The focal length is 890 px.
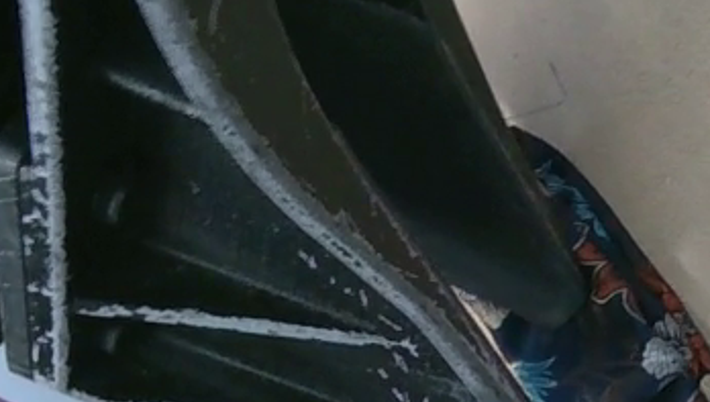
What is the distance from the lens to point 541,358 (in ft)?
0.603

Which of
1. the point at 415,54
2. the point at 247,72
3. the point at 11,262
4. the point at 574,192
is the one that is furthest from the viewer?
the point at 574,192

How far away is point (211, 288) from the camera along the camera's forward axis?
140 millimetres

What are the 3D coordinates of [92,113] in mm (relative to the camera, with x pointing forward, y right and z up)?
(119, -32, 11)

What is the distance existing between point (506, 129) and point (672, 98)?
37 millimetres

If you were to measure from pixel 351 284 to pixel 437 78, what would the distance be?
42mm

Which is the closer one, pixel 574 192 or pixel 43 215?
pixel 43 215

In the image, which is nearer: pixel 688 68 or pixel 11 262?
pixel 11 262

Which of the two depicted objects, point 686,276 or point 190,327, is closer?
point 190,327

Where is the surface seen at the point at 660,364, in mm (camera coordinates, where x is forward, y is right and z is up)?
(167, 60, -32)

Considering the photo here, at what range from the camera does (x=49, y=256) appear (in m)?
0.129

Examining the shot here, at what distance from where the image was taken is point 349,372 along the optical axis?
0.148 meters

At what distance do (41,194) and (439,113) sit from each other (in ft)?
0.224

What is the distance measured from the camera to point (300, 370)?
5.95 inches

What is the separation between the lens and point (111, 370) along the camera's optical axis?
148 mm

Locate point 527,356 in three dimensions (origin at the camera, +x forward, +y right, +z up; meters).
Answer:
(0.185, 0.037, -0.033)

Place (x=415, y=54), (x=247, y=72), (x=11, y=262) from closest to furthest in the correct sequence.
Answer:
1. (x=247, y=72)
2. (x=11, y=262)
3. (x=415, y=54)

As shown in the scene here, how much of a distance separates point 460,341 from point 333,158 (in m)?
0.037

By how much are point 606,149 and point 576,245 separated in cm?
2.4

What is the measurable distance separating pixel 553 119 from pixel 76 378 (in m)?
0.119

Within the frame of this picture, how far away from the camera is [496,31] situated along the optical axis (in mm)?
222

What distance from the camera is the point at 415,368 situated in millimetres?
143

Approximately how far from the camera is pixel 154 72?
119 mm
